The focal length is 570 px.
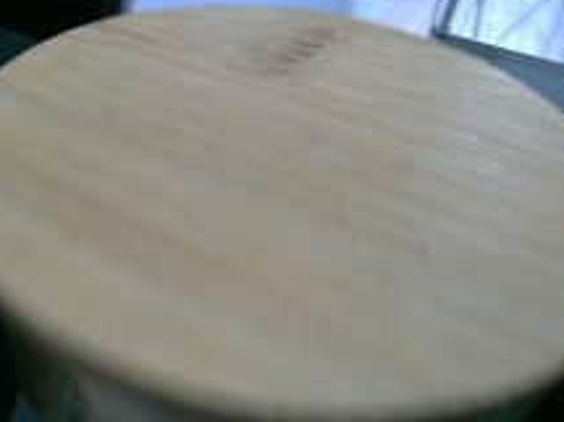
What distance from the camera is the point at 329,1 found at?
1.652 metres

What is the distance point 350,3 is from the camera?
1730 mm

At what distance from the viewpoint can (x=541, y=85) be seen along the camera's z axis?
1732 mm

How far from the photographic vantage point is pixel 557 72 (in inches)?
66.76

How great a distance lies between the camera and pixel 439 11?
165.9 centimetres
